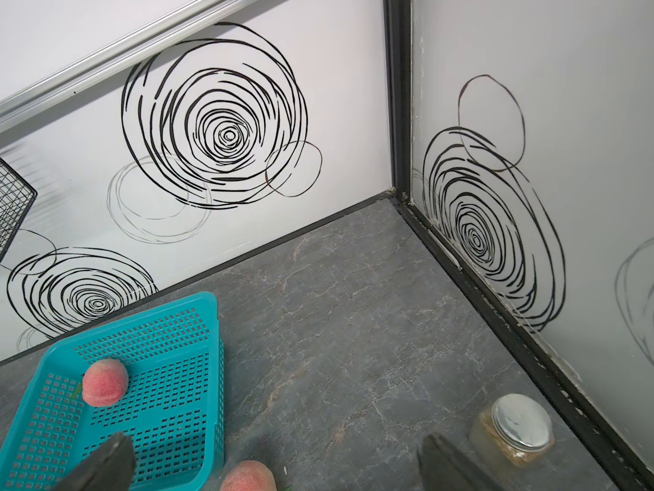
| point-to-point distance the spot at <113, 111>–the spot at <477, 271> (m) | 0.673 |
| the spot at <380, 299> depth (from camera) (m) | 0.540 |
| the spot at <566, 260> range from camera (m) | 0.394 |
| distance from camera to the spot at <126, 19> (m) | 0.369 |
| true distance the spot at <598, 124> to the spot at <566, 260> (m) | 0.148 |
